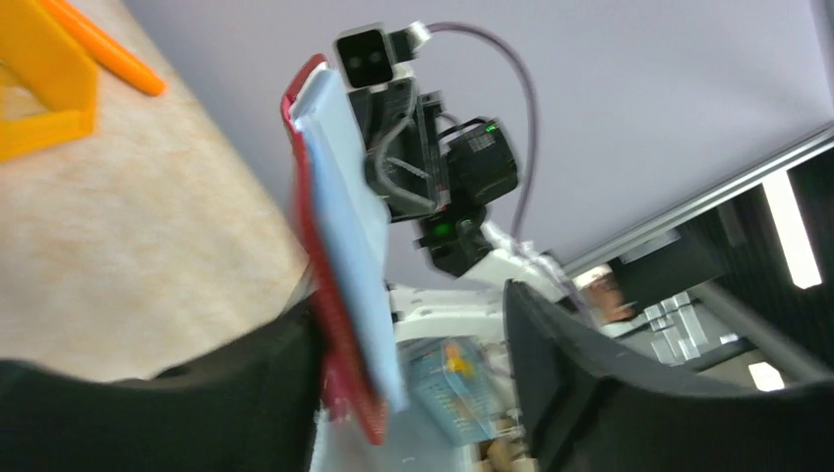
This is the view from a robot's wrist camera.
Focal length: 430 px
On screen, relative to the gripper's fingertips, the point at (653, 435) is lower.
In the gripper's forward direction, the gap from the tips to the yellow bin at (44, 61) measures 28 cm.
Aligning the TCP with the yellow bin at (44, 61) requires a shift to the left.
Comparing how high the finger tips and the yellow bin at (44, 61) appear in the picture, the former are lower.
